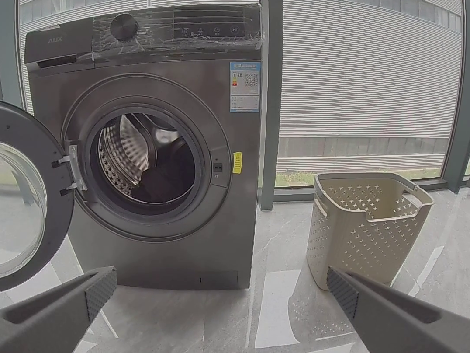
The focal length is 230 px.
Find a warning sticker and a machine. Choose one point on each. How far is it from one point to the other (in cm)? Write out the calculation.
Warning sticker: pixel (246, 75), depth ≈ 47.5 cm
Machine: pixel (150, 98), depth ≈ 49.5 cm
Difference across the image ≈ 21.9 cm
Depth difference = 49.5 - 47.5 = 2.0 cm
Straight-line distance = sqrt(difference across the image^2 + depth difference^2) = sqrt(21.9^2 + 2.0^2) = 22.0 cm
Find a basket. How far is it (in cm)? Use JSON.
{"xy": [391, 207], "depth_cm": 75.8}
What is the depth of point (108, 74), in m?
0.469
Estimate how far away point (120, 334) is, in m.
0.540
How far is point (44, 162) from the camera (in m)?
0.463
